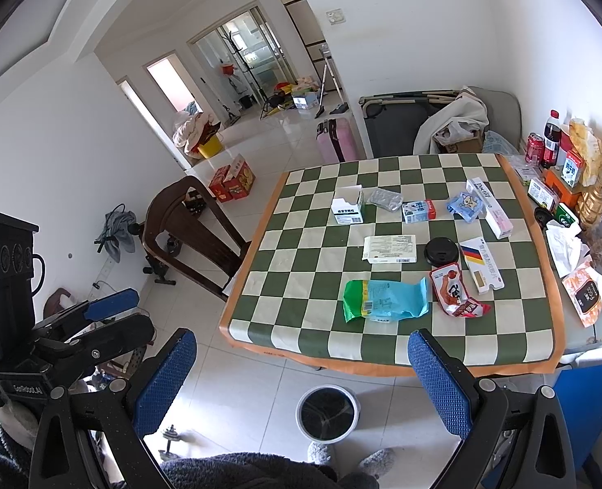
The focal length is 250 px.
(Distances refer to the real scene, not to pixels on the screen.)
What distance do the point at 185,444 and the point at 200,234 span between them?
123.7 cm

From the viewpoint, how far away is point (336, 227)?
695mm

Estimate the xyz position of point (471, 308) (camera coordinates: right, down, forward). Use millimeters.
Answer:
(351, 125, 424)

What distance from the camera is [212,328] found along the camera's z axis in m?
1.495

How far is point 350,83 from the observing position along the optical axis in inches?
48.46

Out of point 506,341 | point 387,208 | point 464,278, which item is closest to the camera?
point 506,341

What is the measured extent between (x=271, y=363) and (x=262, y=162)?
2.011 meters

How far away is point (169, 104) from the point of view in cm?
282.1

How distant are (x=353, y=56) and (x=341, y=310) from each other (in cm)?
131.1

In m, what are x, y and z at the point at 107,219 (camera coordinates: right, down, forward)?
(-1.551, -0.226, 1.606)

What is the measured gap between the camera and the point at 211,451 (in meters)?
0.976

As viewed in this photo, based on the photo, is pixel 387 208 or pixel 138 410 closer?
pixel 138 410

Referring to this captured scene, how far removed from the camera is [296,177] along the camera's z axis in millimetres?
917

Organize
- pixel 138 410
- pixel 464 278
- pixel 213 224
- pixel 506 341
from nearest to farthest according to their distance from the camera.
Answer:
pixel 138 410
pixel 506 341
pixel 464 278
pixel 213 224

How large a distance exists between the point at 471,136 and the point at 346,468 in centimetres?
160.6

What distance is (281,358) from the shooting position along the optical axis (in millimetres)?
1203

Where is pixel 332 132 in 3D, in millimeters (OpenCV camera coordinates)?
(204, -744, 1566)

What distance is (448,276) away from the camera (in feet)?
1.594

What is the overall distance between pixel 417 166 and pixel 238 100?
13.653 ft

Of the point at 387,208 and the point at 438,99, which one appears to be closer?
the point at 387,208

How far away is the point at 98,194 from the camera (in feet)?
5.166

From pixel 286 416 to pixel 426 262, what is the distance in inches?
38.29

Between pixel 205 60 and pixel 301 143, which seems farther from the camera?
pixel 205 60
